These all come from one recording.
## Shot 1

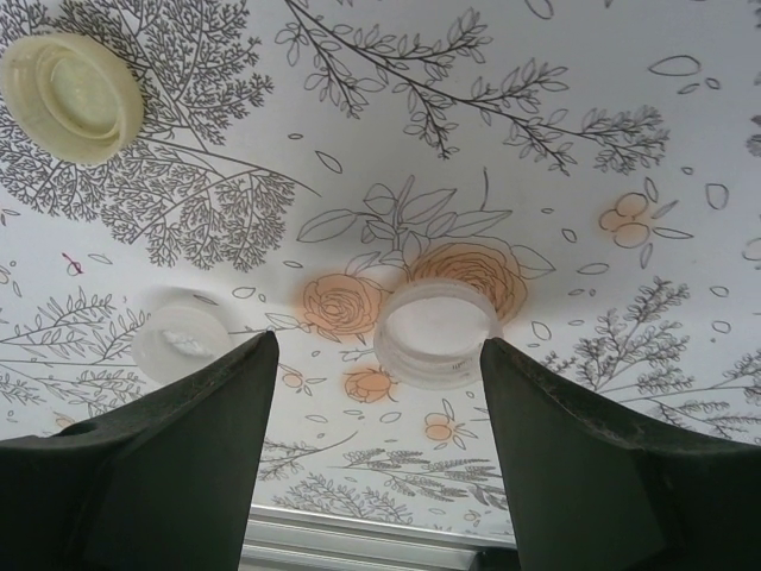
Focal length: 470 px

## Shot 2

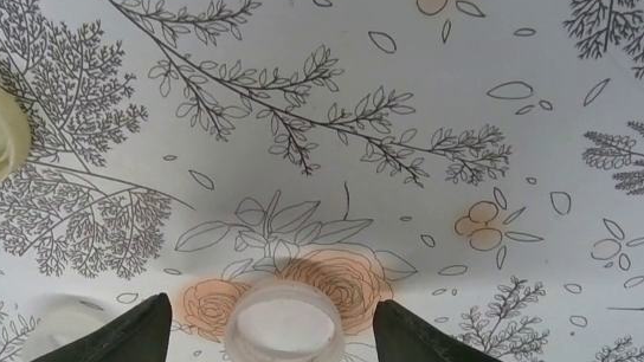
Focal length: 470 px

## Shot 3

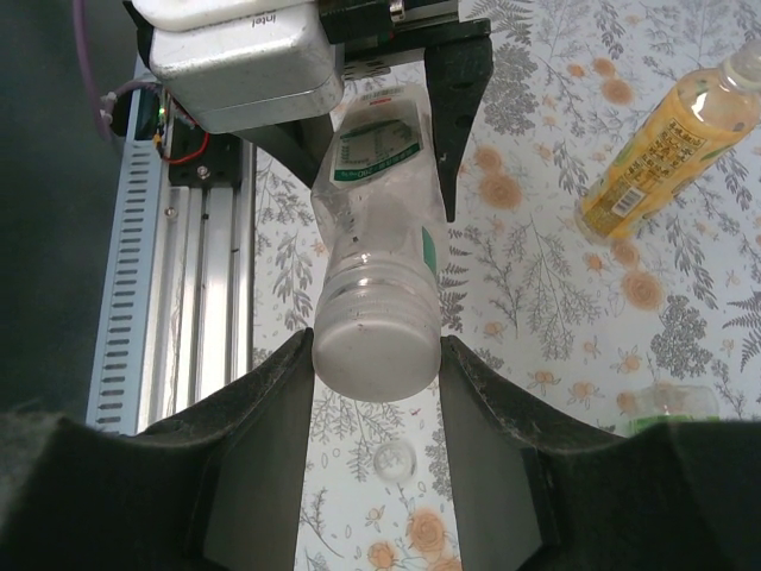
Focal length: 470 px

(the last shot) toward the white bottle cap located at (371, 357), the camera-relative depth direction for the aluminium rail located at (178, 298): closer
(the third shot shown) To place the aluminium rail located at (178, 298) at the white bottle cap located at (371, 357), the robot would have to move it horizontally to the right in the image.
